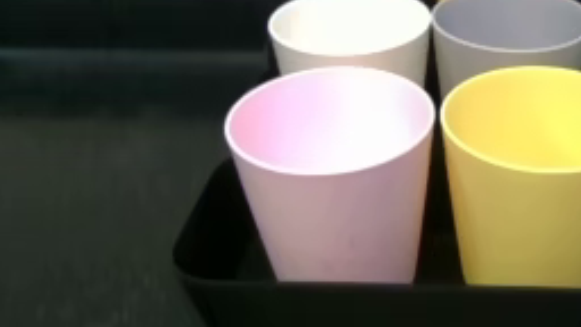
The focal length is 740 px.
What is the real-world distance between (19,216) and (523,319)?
0.266 metres

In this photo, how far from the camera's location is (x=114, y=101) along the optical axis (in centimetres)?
50.8

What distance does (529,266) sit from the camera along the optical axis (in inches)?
10.46

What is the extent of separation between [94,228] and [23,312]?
0.193 feet

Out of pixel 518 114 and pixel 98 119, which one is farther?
pixel 98 119

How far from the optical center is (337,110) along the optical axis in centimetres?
30.6

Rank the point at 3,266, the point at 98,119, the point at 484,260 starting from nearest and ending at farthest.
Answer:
1. the point at 484,260
2. the point at 3,266
3. the point at 98,119

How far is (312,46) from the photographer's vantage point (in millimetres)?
376

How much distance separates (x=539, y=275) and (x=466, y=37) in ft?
0.529

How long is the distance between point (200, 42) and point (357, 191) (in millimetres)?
335

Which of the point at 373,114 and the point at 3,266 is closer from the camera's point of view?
the point at 373,114

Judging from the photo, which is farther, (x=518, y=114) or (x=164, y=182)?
(x=164, y=182)

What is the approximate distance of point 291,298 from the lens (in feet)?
0.917

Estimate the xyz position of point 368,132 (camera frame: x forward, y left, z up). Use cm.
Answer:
(30.9, -3.4, 1.3)

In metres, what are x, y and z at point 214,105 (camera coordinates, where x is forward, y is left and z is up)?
(0.492, 0.045, 0.037)

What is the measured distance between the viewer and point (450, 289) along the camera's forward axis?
262 mm

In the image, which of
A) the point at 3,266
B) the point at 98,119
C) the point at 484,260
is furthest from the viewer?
the point at 98,119

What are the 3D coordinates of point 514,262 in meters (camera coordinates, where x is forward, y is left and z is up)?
(0.267, -0.084, -0.037)

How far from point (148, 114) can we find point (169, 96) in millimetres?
25

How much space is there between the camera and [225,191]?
349mm

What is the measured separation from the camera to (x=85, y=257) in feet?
1.224

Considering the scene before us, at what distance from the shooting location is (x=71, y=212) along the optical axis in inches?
15.99

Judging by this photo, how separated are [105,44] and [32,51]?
5.4cm
